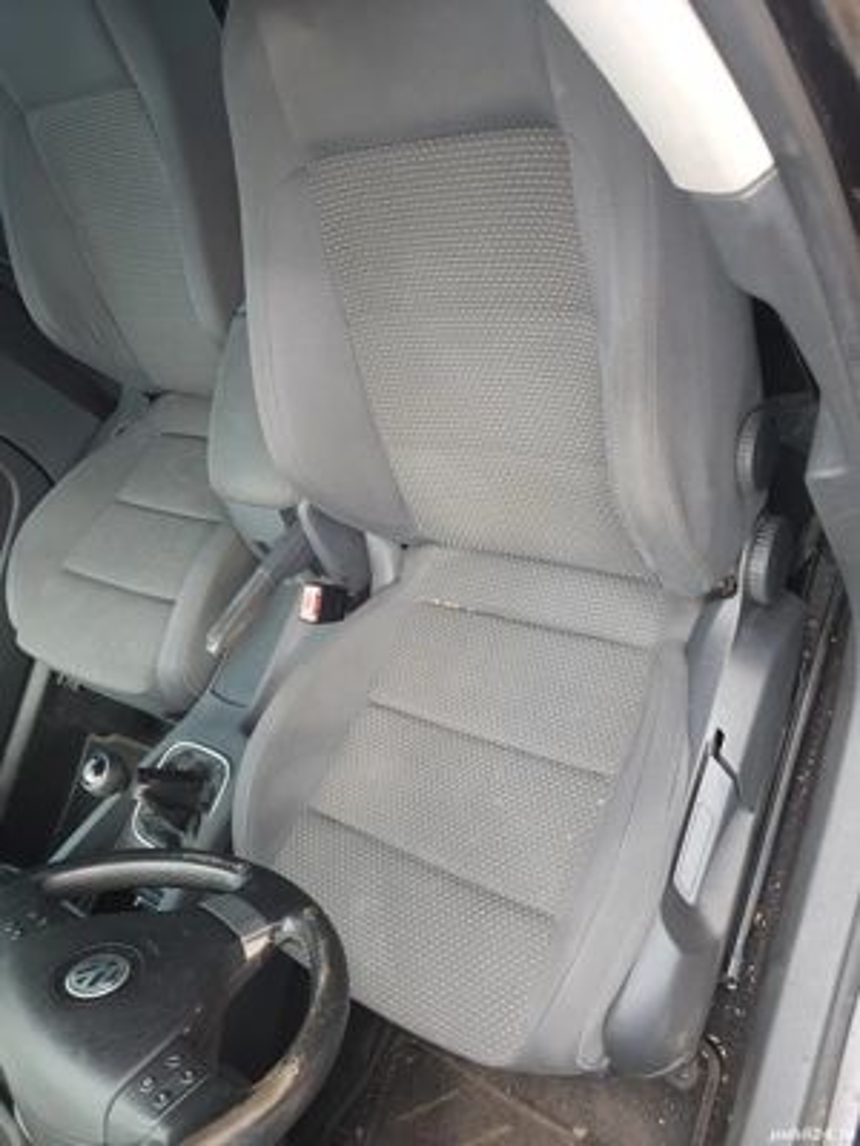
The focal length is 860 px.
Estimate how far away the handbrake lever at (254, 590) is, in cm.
113.3
